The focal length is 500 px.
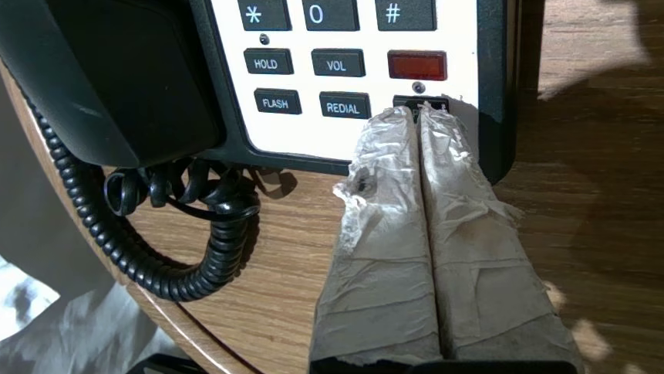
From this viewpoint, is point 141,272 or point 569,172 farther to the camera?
point 141,272

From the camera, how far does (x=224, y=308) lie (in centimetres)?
25.6

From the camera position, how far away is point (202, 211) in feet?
0.610

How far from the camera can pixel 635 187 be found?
13.8cm

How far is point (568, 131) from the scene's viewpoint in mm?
140

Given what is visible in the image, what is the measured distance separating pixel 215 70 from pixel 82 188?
0.143 meters

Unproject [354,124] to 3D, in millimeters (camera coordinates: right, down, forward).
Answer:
(6, -17, 135)

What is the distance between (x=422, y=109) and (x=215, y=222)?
0.337 feet

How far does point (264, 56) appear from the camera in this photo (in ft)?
0.440

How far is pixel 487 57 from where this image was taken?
0.355 feet

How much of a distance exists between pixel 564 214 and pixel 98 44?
5.61 inches

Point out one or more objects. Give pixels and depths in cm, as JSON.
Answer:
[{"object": "black phone handset", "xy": [69, 12], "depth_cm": 12.2}, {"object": "red button", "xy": [418, 65], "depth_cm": 11.6}, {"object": "keys", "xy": [331, 12], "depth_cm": 11.8}]

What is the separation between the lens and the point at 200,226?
9.34 inches

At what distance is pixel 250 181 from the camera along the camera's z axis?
0.193m

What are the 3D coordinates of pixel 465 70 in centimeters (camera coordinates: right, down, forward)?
(3.1, -2.7, 11.2)

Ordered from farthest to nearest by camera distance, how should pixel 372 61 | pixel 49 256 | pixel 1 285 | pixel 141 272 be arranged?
1. pixel 49 256
2. pixel 1 285
3. pixel 141 272
4. pixel 372 61

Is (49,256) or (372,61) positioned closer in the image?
(372,61)

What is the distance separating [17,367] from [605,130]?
2.226ft
